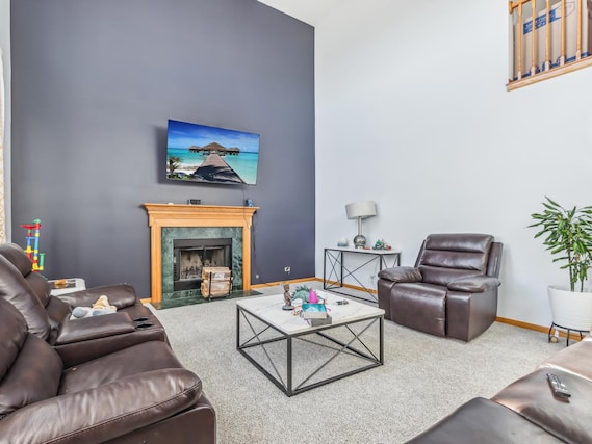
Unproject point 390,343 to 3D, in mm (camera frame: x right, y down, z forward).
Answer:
(836, 1082, 2915)

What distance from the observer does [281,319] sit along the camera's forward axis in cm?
229

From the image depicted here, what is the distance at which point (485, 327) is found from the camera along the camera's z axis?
319 cm

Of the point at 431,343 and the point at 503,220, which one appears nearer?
the point at 431,343

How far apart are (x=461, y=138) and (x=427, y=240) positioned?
1273mm

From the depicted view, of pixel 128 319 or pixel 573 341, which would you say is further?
pixel 573 341

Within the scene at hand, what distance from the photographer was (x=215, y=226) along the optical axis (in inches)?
188

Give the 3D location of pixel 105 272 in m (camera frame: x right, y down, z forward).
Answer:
(-2.40, 0.64, 3.97)

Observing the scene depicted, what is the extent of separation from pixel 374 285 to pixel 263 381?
120 inches

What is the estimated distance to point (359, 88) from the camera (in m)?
5.16

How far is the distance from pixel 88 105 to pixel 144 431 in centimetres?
413

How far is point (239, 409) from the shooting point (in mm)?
1887

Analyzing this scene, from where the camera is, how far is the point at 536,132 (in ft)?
11.0

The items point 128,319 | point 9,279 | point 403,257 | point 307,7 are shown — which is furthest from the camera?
point 307,7

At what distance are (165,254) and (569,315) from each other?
4.36 meters

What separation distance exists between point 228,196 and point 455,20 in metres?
3.72

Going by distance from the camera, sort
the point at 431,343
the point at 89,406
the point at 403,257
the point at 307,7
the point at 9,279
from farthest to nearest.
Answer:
the point at 307,7 → the point at 403,257 → the point at 431,343 → the point at 9,279 → the point at 89,406

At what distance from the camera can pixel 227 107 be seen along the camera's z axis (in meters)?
4.96

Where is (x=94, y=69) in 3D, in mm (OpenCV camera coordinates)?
(-2520, -1906, 3926)

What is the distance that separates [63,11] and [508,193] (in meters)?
5.48

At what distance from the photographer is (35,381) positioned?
1.10 meters

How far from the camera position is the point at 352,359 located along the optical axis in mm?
2563
